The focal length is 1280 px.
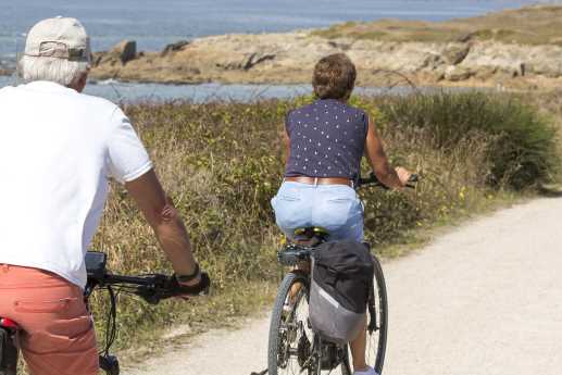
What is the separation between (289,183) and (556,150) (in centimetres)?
1598

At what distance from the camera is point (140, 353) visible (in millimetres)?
8738

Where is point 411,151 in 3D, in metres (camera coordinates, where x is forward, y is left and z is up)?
(17.40, -1.72, 0.48)

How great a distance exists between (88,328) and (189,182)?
8479mm

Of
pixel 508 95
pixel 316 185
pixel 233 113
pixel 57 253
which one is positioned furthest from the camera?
pixel 508 95

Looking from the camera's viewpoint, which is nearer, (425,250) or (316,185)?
(316,185)

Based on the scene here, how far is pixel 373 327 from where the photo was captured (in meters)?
7.81

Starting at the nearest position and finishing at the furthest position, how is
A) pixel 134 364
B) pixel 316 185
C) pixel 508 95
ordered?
pixel 316 185 → pixel 134 364 → pixel 508 95

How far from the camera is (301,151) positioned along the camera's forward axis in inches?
274

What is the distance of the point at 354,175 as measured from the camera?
704 centimetres

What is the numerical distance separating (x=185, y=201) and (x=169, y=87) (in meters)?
56.8

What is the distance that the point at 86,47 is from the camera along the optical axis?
382 centimetres

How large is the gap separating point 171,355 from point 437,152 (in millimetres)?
9874

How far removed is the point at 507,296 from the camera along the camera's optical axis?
37.2 feet

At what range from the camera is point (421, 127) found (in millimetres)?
18469

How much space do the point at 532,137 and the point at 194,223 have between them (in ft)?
29.5

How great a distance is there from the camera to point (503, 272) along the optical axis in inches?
492

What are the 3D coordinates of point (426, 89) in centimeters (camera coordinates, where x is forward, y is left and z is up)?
(2127, -236, 160)

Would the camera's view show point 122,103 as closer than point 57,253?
No

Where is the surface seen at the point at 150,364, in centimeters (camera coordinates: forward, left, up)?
(846, 86, -117)

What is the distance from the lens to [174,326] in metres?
9.59

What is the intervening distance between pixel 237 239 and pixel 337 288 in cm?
501

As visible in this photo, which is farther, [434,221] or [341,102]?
[434,221]
